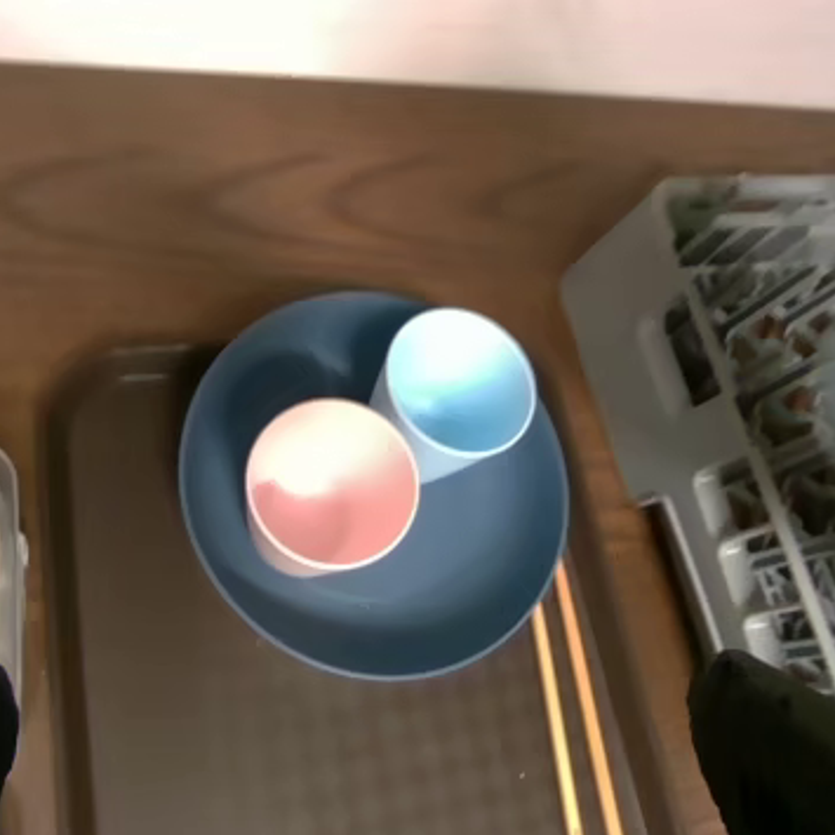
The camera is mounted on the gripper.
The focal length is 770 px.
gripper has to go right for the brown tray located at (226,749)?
nope
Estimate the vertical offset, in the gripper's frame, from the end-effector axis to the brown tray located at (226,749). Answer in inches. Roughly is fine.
9 down
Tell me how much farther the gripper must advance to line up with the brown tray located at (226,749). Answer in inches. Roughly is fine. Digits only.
7
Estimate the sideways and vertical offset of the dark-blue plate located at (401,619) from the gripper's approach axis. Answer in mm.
24 to the right, 195 down
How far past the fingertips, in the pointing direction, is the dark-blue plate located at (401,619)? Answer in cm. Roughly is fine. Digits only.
24
